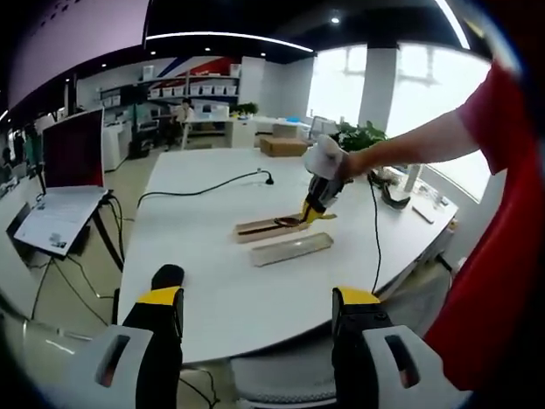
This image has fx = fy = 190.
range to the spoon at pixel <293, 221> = 550 mm
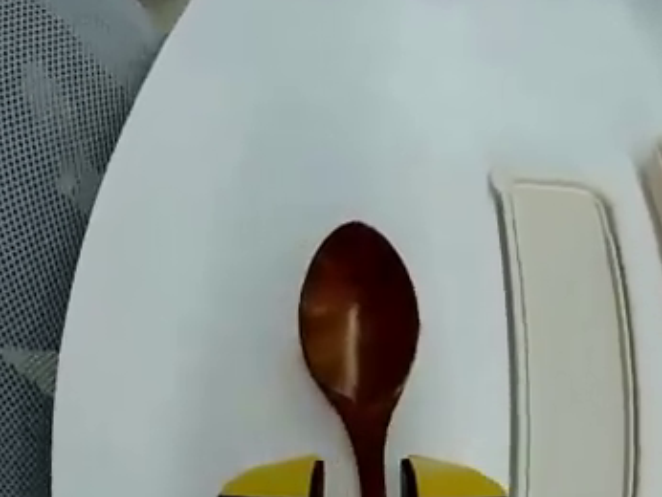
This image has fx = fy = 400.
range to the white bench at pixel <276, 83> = 194 mm
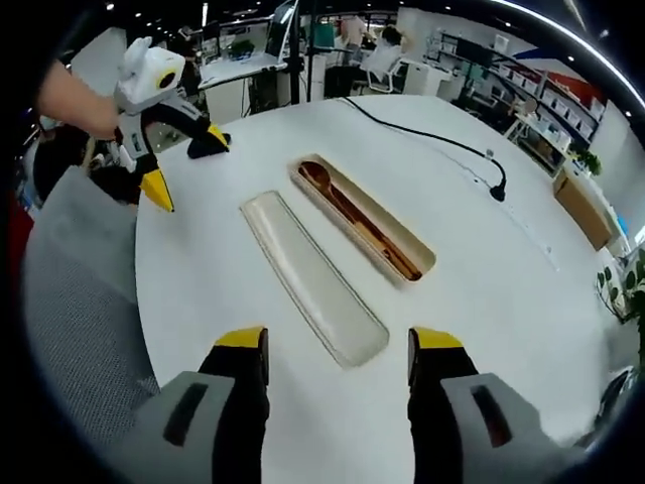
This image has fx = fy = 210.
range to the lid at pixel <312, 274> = 218 mm
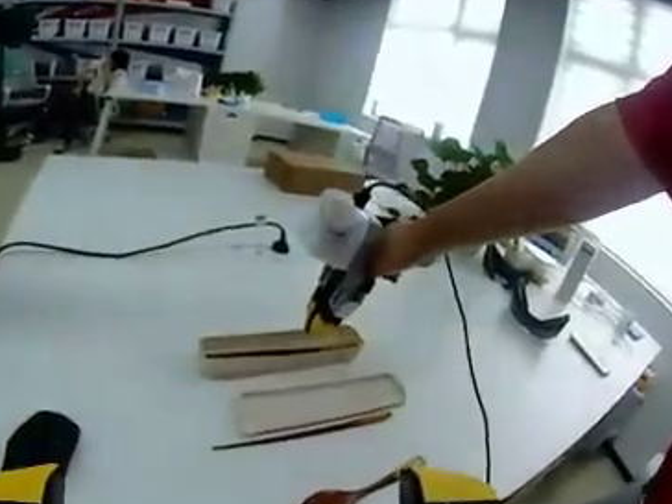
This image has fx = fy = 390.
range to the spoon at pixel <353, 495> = 335 mm
